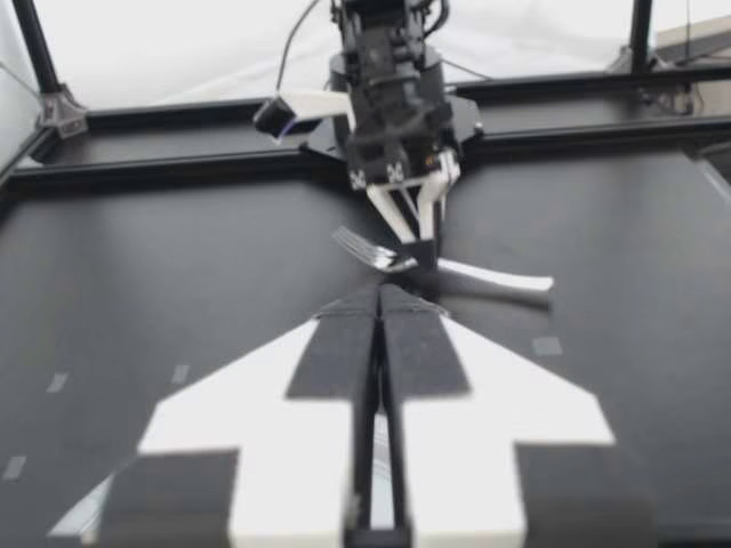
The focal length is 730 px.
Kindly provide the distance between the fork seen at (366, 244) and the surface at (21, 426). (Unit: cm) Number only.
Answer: 29.5
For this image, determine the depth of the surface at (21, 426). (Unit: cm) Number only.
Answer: 47.9
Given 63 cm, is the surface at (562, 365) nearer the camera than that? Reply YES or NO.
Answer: YES
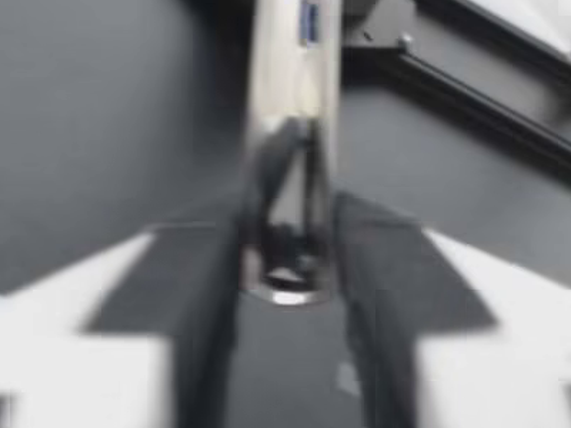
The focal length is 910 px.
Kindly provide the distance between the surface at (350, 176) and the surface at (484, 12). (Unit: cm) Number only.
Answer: 33.2
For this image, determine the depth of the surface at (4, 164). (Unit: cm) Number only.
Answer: 46.1
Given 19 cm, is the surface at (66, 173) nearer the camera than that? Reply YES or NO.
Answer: NO
